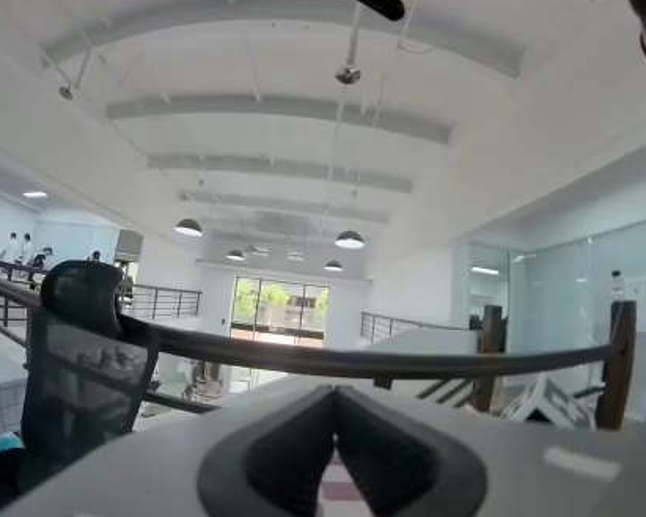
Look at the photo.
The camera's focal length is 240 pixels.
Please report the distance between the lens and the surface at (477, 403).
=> roughly 193 centimeters
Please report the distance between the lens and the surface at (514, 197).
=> roughly 206 centimeters
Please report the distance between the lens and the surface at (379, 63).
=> roughly 213 centimeters
